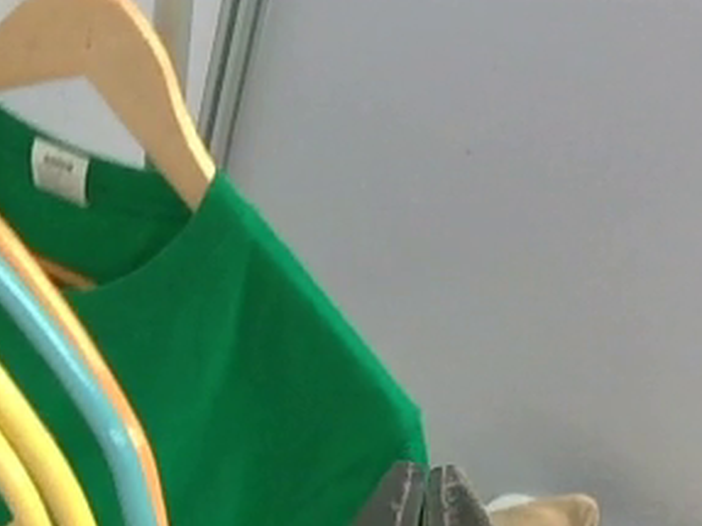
Let me know the depth of the spot at pixel (404, 99). Use m. Leave out the unit.
0.88
What's the camera-distance offset of the spot at pixel (605, 50) beyond the spot at pixel (50, 505)? Use m. Leave out the unit.
0.49
How far is the spot at pixel (245, 15) away from the spot at pixel (588, 272)? Use m. Leave out the unit.
0.40
Guess how far the spot at pixel (505, 324) is from the lens. Use m. Leave out the unit.
0.87
Which object, the spot at pixel (245, 15) or the spot at pixel (35, 431), has more distance to the camera?
spot at pixel (245, 15)
Check whether the distance from the camera to the spot at pixel (588, 272) is below 0.3 m.
no
